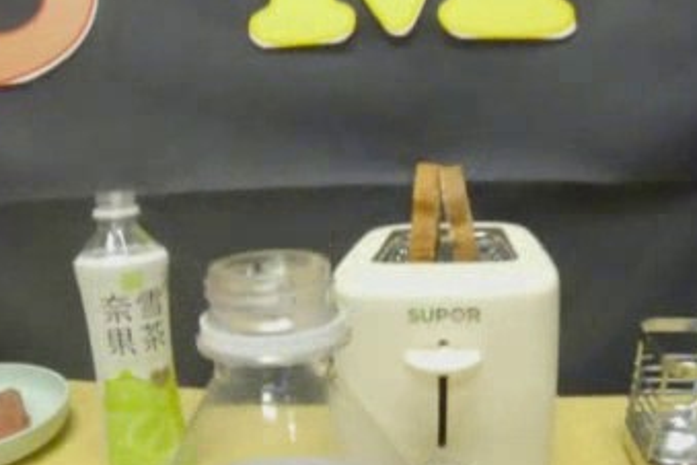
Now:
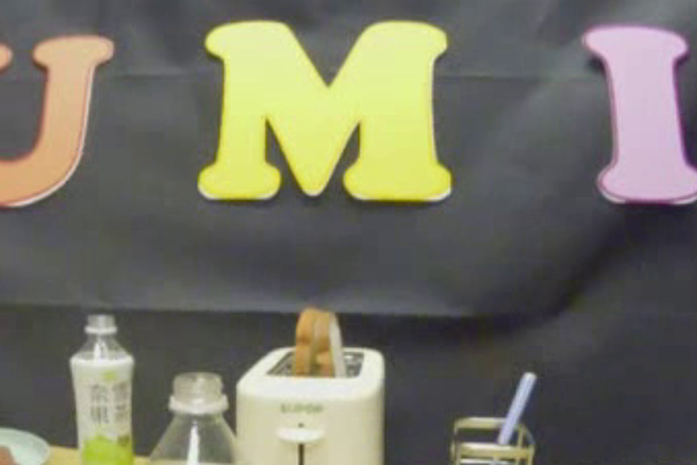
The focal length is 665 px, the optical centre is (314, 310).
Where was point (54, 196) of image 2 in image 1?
[66, 64]
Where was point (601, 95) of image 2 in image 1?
out of view
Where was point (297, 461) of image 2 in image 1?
[435, 403]
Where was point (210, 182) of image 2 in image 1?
[264, 28]
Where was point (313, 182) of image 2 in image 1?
[398, 19]
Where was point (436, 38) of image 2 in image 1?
out of view
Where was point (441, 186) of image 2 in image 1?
[563, 21]
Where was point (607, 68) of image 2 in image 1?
out of view
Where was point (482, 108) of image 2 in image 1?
out of view
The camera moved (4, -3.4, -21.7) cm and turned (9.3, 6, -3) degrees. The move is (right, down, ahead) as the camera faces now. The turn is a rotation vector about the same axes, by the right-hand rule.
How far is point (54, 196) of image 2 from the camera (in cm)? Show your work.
Match in image 1: (66, 64)
Lens distortion: too large to triangulate
Depth ~ 89.3 cm
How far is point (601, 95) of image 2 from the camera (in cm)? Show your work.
Match in image 1: out of view, so can't triangulate
Depth ~ 84.0 cm
